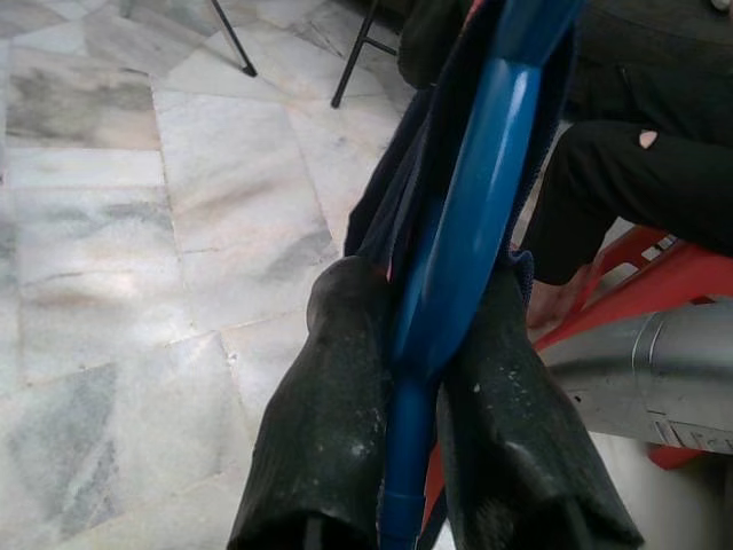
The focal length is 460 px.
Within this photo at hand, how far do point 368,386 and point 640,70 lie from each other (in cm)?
90.0

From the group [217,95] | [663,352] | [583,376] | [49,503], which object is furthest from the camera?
[217,95]

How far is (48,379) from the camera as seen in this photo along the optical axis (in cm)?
74.4

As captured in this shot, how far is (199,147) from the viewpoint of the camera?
1083 mm

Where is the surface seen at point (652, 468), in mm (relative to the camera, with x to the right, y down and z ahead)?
(571, 385, 934)

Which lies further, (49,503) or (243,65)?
(243,65)

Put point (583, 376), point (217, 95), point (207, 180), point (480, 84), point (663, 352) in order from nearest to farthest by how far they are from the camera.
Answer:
point (480, 84) < point (663, 352) < point (583, 376) < point (207, 180) < point (217, 95)

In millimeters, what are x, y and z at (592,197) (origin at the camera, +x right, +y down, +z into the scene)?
(319, -114, 662)

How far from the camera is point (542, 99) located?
0.067 meters

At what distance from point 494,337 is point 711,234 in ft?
2.196

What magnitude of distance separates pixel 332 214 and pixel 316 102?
15.60 inches

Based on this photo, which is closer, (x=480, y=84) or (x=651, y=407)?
(x=480, y=84)

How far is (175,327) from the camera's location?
32.83 inches

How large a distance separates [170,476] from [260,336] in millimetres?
267

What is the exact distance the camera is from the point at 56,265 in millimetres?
859

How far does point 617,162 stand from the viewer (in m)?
0.617

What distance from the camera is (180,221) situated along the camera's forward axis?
0.959m

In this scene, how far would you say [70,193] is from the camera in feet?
3.122

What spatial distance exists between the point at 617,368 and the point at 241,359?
0.639 meters

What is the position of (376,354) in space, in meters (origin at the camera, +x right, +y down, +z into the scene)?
(0.001, 0.011, 0.067)

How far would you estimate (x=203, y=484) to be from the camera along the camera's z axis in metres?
0.706

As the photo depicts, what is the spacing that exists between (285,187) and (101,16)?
0.815 metres

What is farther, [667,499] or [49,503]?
[667,499]
